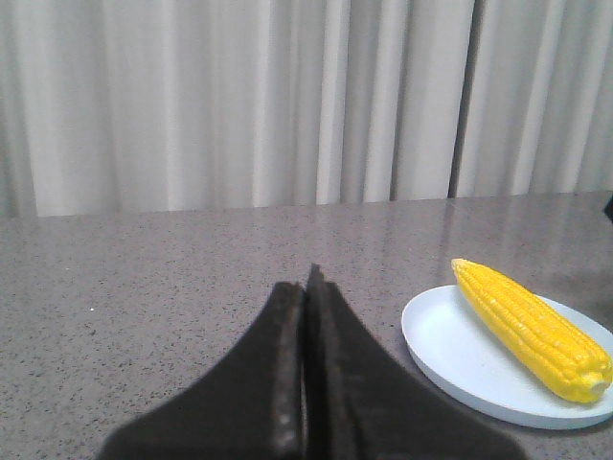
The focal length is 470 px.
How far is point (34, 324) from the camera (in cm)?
43.0
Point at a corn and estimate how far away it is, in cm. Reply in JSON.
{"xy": [573, 366], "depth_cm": 34.0}
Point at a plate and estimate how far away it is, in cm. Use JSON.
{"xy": [454, 349], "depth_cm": 41.2}
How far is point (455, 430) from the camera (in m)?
0.062
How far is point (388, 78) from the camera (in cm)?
75.2
